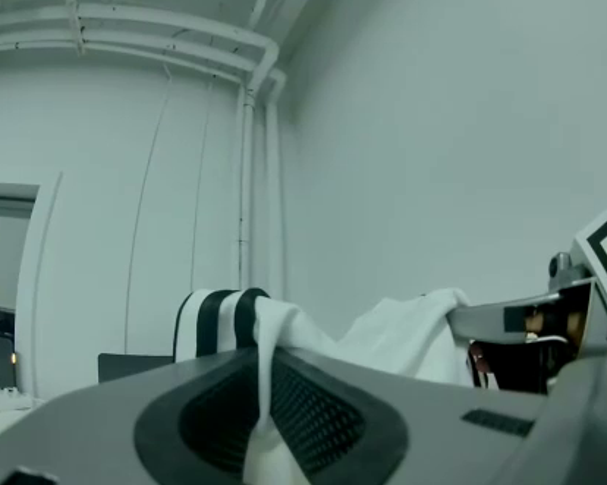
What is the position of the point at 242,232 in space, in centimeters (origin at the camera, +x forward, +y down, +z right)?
(114.8, -5.5, -32.4)

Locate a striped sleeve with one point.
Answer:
(216, 321)

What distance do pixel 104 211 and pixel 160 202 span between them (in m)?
0.295

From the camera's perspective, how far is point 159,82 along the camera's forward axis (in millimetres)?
1128

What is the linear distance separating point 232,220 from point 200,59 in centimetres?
126.4

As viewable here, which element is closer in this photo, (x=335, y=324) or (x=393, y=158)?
(x=393, y=158)

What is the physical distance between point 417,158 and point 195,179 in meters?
1.113

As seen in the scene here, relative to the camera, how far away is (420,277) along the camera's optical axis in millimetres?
797

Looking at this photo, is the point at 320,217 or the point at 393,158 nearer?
the point at 393,158

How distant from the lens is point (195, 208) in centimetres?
109.8

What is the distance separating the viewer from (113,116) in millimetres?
924

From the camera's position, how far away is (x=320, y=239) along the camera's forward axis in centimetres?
133.8

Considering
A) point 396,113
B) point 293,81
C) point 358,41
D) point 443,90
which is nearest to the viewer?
point 443,90

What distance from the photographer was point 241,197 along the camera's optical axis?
1192mm

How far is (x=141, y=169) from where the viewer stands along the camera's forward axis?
3.194 ft

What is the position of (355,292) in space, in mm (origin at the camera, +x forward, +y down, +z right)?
(1060, 239, 253)

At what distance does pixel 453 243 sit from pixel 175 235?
3.950ft

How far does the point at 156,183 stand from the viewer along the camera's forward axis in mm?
1006
